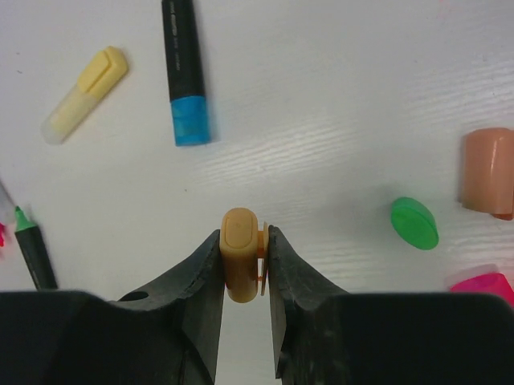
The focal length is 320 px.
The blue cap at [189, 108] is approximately 2.5 cm in width.
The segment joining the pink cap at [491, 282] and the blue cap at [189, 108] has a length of 20.5 cm.
